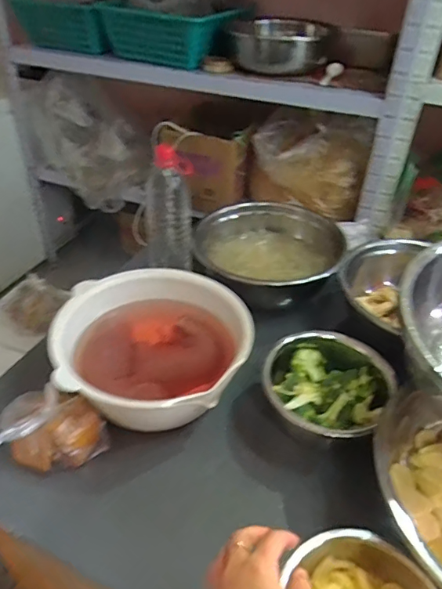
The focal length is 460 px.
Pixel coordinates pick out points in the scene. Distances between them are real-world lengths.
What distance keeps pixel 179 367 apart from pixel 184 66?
1.213 metres

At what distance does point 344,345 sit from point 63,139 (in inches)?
60.95

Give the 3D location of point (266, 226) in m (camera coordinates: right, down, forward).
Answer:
(0.111, -0.164, 1.117)

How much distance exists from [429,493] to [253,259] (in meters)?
0.565

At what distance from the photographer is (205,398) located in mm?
691

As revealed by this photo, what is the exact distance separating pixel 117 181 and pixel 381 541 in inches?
62.95

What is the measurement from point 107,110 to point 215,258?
123.6 cm

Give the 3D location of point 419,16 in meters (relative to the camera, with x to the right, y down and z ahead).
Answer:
(0.533, -0.745, 1.240)

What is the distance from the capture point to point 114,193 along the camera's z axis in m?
1.850

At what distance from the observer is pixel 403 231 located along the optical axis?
1.507m

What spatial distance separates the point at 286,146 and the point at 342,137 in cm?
26.4

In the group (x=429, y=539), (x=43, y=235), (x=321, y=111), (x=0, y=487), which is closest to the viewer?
(x=429, y=539)

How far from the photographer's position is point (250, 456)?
73.0 centimetres

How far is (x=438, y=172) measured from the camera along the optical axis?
1402 millimetres

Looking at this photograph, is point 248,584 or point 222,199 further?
point 222,199

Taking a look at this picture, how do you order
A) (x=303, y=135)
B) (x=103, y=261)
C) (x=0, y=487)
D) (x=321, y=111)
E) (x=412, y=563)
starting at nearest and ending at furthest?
(x=412, y=563), (x=0, y=487), (x=321, y=111), (x=303, y=135), (x=103, y=261)

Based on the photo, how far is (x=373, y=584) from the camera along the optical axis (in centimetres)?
55.8

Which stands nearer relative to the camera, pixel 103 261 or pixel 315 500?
pixel 315 500

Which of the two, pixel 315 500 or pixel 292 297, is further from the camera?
pixel 292 297

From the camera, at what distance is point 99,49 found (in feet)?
5.519

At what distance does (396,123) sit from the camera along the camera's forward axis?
4.574 ft

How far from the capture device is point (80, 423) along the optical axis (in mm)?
681

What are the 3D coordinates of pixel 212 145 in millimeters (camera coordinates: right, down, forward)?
(-28, -504, 1561)
